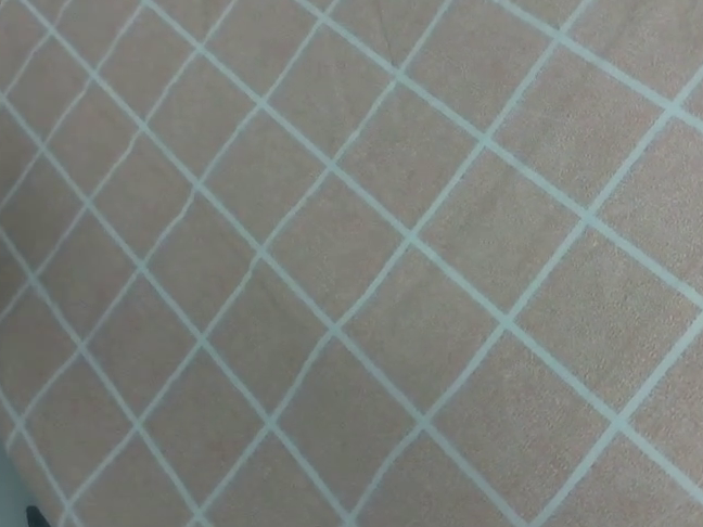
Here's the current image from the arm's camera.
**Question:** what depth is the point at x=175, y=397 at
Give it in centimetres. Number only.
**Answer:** 36.9

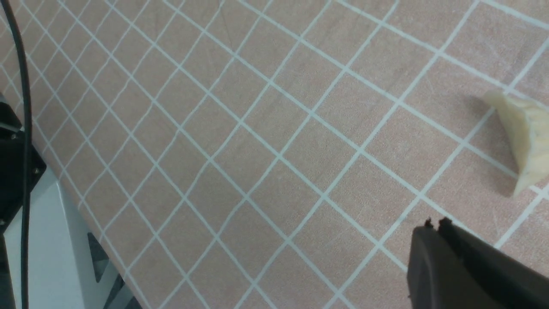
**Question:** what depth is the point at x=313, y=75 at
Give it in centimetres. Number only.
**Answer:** 29.6

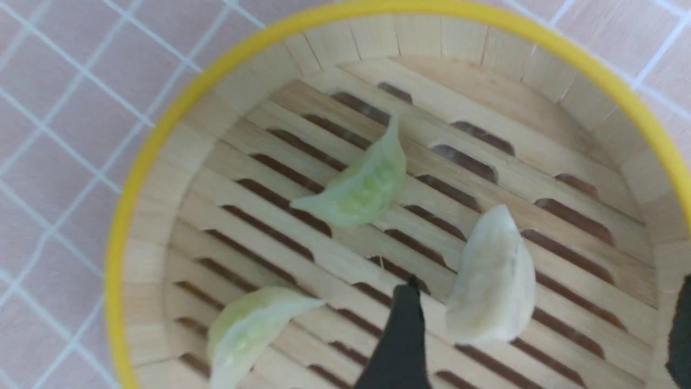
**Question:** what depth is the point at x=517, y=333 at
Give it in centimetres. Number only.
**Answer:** 19.3

